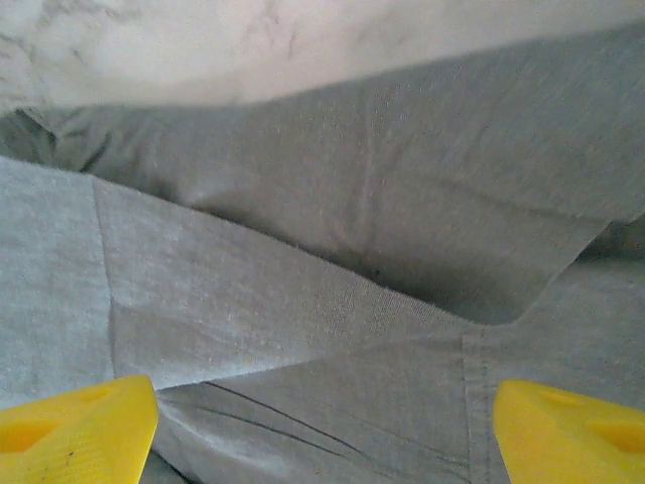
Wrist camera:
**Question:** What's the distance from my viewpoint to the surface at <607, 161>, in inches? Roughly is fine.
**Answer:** The surface at <607, 161> sits about 3 in away.

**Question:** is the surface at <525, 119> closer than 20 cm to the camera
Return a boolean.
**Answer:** true

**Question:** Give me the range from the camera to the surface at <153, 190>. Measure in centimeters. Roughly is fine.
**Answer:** Its depth is about 15 cm.

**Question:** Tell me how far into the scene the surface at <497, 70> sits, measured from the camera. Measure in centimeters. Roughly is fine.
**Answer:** It's 9 cm away.

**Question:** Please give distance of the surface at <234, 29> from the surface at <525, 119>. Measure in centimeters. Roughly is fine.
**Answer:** Somewhere around 10 cm.

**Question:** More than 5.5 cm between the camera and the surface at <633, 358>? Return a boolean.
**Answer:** true

